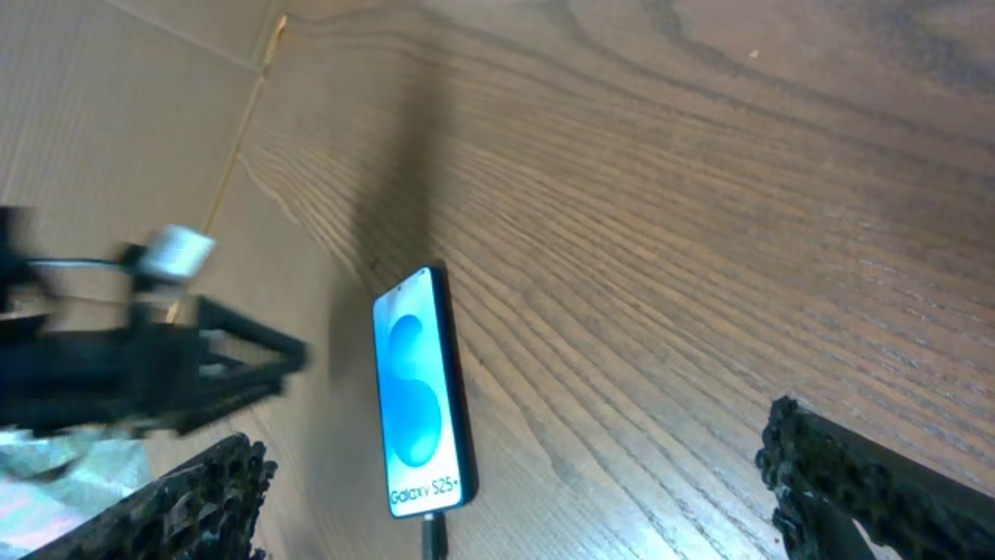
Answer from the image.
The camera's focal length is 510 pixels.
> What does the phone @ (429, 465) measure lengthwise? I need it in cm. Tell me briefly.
close to 15.4 centimeters
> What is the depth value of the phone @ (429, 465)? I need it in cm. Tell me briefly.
Close to 31.0 centimeters.
